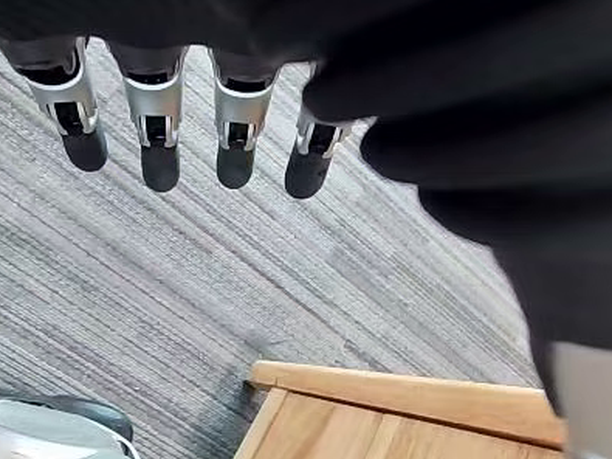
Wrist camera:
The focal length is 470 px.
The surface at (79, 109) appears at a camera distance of 139 millimeters.
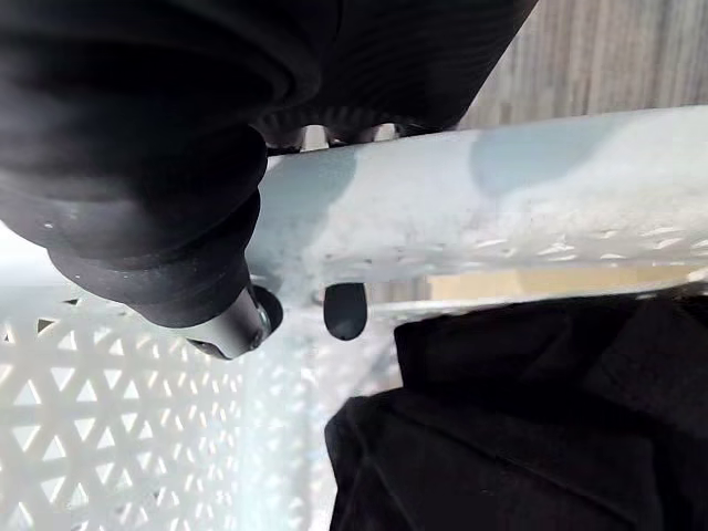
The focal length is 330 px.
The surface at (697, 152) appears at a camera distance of 69 millimeters.
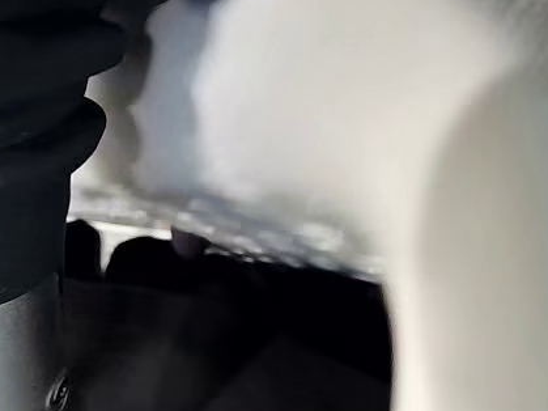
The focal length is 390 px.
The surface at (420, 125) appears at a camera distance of 78 millimeters.
